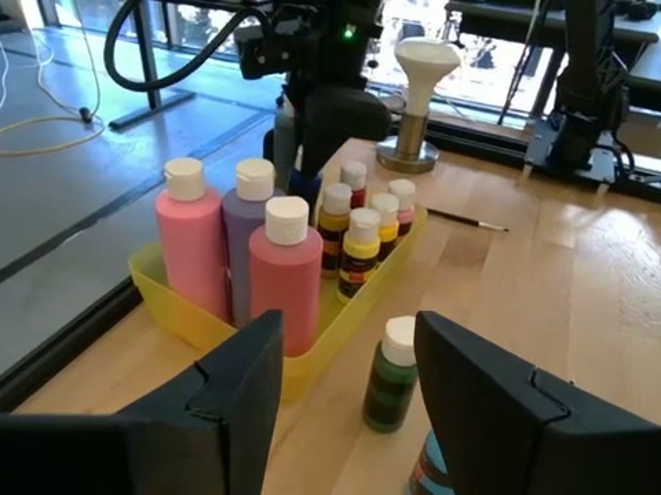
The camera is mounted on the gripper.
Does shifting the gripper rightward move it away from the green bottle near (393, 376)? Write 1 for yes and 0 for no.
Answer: 0
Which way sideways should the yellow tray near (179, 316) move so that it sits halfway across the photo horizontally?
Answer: right
